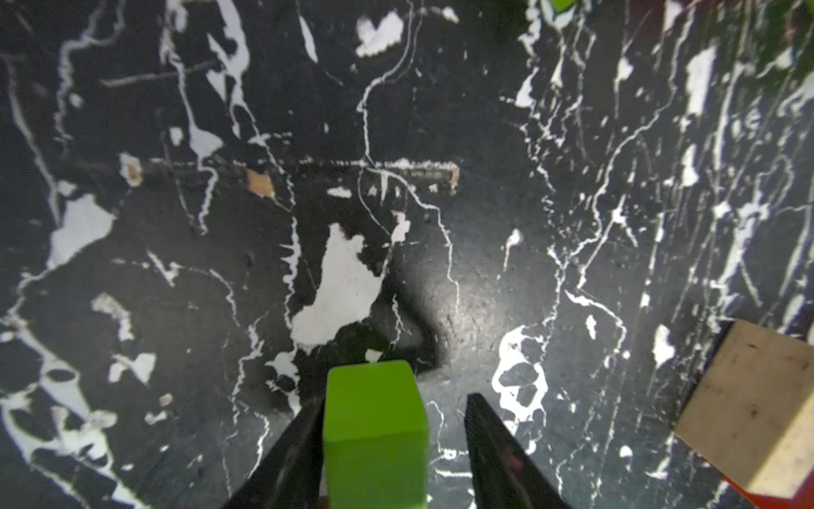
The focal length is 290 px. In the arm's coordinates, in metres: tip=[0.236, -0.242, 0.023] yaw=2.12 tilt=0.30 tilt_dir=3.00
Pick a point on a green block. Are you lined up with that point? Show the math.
Green block: pixel (374, 428)
Spot straight below the gripper: (398, 411)
Gap right in the picture: about -0.009 m
Gap up in the picture: about 0.012 m (measured parallel to the ground, though from here the point appears below the landing spot)
Picture right, in the arm's axes = (cos(yaw), sin(yaw)) = (cos(2.12), sin(2.12)) = (-0.522, 0.853)
Picture up, in the arm's axes = (-sin(yaw), cos(yaw)) = (-0.853, -0.522)
Move = gap right * picture right + gap up * picture up = -0.009 * (-0.522, 0.853) + 0.012 * (-0.853, -0.522) = (-0.006, -0.014) m
Target = tip + move = (0.236, -0.242) + (-0.006, -0.014) = (0.230, -0.256) m
Distance to move = sqrt((-0.006)^2 + (-0.014)^2) = 0.015 m
Lined up (within 0.02 m)? 0.015 < 0.02, so yes
